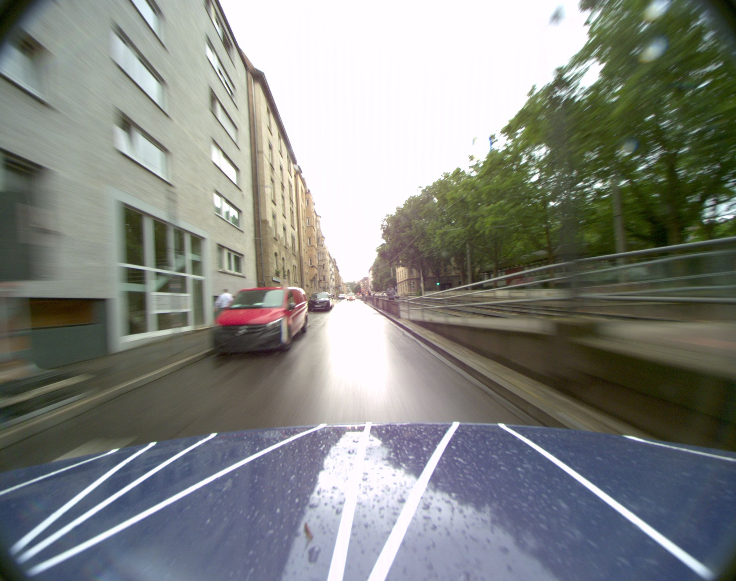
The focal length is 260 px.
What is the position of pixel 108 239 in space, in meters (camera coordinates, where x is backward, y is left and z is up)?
(-6.99, 7.05, 1.46)

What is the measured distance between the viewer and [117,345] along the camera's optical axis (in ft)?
23.1

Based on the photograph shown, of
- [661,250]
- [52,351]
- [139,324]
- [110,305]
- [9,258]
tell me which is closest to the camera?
[9,258]

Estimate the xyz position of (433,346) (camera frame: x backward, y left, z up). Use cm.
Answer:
(-742, -183, -153)

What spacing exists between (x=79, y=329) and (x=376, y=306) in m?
18.4

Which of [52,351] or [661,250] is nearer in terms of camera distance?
[52,351]

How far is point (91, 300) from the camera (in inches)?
253

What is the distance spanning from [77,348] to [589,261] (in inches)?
1724

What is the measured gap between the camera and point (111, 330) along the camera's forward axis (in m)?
6.89

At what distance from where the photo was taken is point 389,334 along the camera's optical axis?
1069cm

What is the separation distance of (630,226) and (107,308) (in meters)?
38.4

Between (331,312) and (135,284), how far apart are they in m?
14.0

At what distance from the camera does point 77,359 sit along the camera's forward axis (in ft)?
19.9

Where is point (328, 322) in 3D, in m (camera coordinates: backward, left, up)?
(-14.76, 2.34, -1.64)

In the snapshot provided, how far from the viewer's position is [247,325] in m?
6.36

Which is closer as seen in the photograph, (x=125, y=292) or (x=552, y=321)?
(x=552, y=321)

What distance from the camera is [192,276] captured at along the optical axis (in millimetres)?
11566

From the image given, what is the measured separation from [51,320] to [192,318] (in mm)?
5050

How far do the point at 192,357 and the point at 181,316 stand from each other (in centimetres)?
580

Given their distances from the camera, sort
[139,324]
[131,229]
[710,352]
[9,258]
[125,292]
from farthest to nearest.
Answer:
[131,229] → [139,324] → [125,292] → [9,258] → [710,352]

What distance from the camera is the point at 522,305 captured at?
17778 mm

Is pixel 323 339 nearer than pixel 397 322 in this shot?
Yes

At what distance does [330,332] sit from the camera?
1084 cm
